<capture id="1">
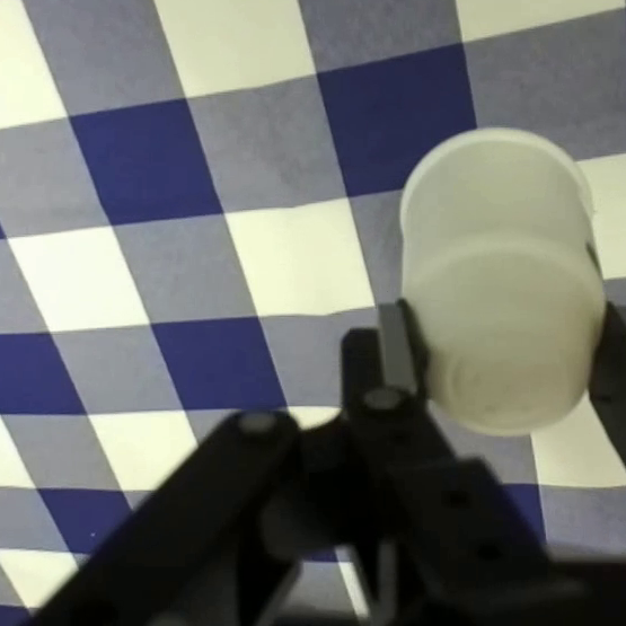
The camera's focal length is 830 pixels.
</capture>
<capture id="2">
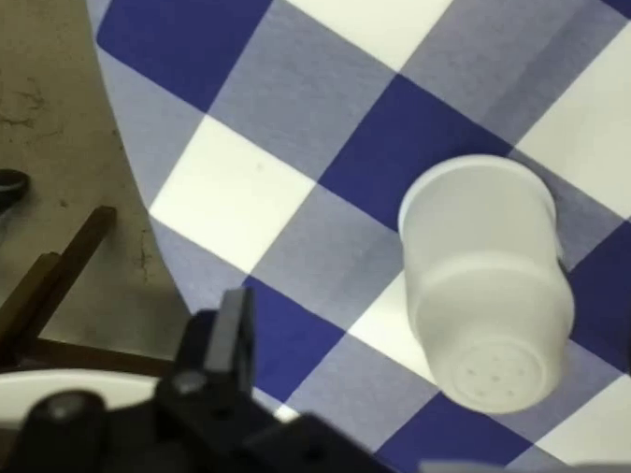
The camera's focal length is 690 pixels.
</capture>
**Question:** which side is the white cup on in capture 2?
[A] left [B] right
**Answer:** [B] right

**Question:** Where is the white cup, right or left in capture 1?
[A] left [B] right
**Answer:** [B] right

